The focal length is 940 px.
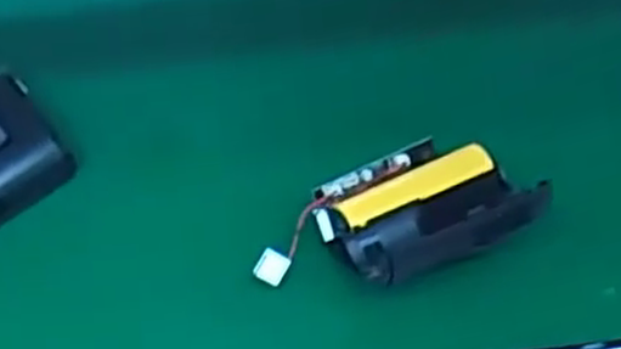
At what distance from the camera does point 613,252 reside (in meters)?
1.068

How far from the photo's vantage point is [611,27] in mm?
1036

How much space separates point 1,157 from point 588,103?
78.0cm

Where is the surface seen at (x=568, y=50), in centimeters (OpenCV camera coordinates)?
(27.4, -13.2, 105.3)

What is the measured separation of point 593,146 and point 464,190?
696 mm

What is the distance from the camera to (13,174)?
412 millimetres

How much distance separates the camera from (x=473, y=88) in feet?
3.532

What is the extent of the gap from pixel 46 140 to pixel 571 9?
0.758m

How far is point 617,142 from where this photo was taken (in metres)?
1.050

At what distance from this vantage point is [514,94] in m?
1.070

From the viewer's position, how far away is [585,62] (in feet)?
3.446

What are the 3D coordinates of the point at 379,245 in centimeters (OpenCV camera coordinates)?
(2.8, 2.9, 39.4)

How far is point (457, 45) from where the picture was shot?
107.2cm

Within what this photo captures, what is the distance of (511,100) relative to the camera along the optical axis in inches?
42.14

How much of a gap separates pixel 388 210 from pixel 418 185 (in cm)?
1.8

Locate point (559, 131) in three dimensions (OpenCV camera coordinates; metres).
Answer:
(0.271, -0.045, 1.069)
